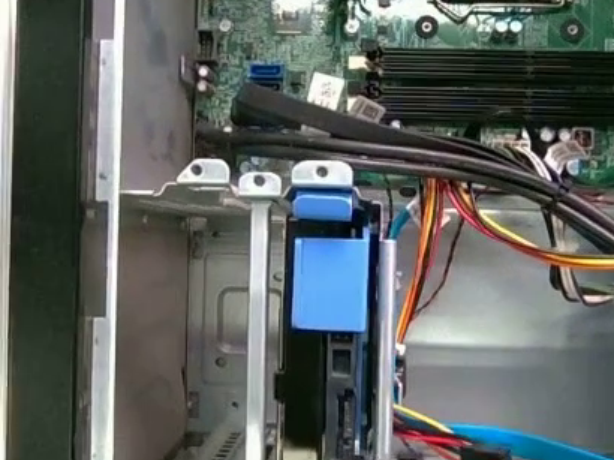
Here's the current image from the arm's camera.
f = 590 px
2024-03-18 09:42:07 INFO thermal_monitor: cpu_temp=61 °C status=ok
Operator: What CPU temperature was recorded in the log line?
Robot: 61 °C
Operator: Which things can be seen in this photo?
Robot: Circuit board, cables, metal brackets, blue plastic parts, memory slots
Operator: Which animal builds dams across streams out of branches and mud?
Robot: The beaver builds dams from branches and mud.
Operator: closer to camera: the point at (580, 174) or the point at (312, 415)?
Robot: The point at (312, 415)
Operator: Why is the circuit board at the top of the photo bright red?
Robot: It isn't red; it's green.
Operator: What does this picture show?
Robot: It shows the inside of an open computer case, with a green circuit board, bundled cables and a metal bay holding a part with blue plastic pieces.
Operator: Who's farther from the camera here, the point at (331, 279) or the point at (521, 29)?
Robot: The point at (521, 29)
